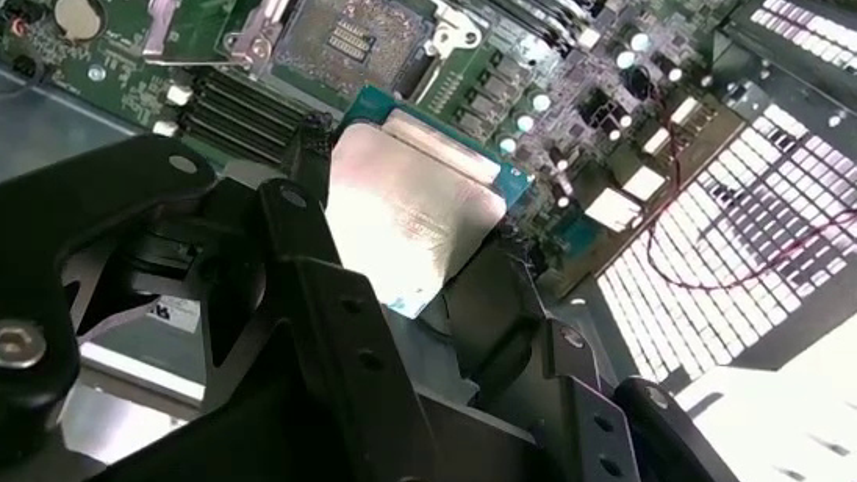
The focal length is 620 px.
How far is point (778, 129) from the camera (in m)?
0.253
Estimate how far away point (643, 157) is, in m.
0.296
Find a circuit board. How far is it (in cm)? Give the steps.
Location: (535, 8)
Opposite edges: (10, 57), (709, 57)
Apparent span = 709 - 10 = 699 px
True span ~ 32.9 cm
Distance = focal length * true span / apparent span = 620 * 32.9 / 699 = 29.2 cm
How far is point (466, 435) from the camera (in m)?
0.085
